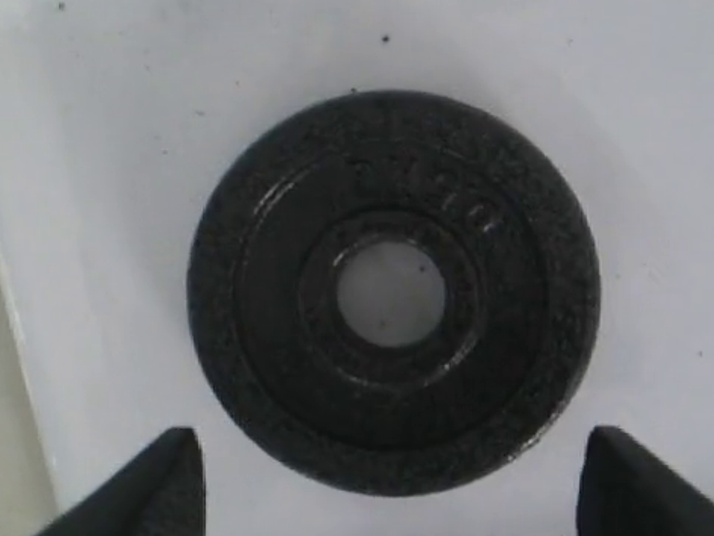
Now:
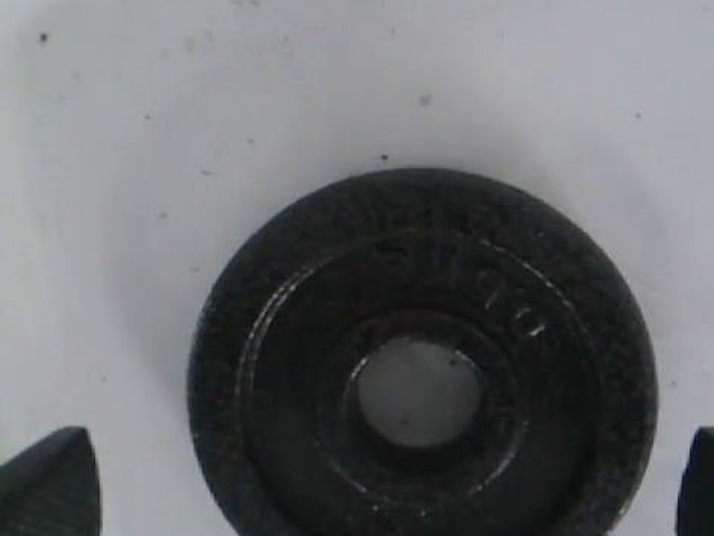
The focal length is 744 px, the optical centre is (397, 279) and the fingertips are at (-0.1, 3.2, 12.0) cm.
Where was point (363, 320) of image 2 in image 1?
[337, 223]
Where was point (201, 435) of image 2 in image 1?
[200, 333]
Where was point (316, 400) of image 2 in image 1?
[300, 297]
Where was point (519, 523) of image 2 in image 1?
[483, 397]
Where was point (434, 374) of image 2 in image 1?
[405, 278]
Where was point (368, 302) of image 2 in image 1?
[341, 206]
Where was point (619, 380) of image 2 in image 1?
[561, 262]
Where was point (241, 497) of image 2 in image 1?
[237, 387]
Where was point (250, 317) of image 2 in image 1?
[239, 224]
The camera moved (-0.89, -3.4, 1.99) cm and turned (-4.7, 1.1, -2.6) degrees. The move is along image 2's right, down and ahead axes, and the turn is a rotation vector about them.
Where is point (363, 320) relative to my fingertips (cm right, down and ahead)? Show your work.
Match in image 1: (337, 223)
Lens distortion: small
With the camera's turn undone = (337, 223) rotated by (4.7, -1.1, 2.6) degrees = (326, 158)
Shift in y = 158 - 320 = -162 px
Pixels from centre = 158 - 279 = -121 px
Depth = (focal length · move down - pixels from centre · move ahead) / shift = (744 · (-3.4) - (-121) · 1.99) / (-162) = (-2529.6 - (-240.79)) / (-162) = -2288.81 / (-162) = 14.1 cm
Right of the camera = (x - centre x) · depth / focal length = (363 - 397) · 14.1 / 744 = -0.6 cm
Down from the camera = (y - centre y) · depth / focal length = (320 - 279) · 14.1 / 744 = 0.8 cm
From the fingertips = (right, down, depth) - fingertips = (-0.6, 0.8, 14.1) - (-0.1, 3.2, 12.0) = (-0.5, -2.4, 2.1) cm
Is that point where the fingertips would close? no
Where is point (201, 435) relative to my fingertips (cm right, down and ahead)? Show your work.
Match in image 1: (200, 333)
Lens distortion: small
With the camera's turn undone = (200, 333) rotated by (4.7, -1.1, 2.6) degrees = (184, 263)
Shift in y = 263 - 435 = -172 px
Pixels from centre = 263 - 279 = -16 px
Depth = (focal length · move down - pixels from centre · move ahead) / shift = (744 · (-3.4) - (-16) · 1.99) / (-172) = (-2529.6 - (-31.84)) / (-172) = -2497.76 / (-172) = 14.5 cm
Right of the camera = (x - centre x) · depth / focal length = (201 - 397) · 14.5 / 744 = -3.8 cm
Down from the camera = (y - centre y) · depth / focal length = (435 - 279) · 14.5 / 744 = 3.0 cm
From the fingertips = (right, down, depth) - fingertips = (-3.8, 3.0, 14.5) - (-0.1, 3.2, 12.0) = (-3.7, -0.2, 2.5) cm
Is that point where the fingertips would close? no
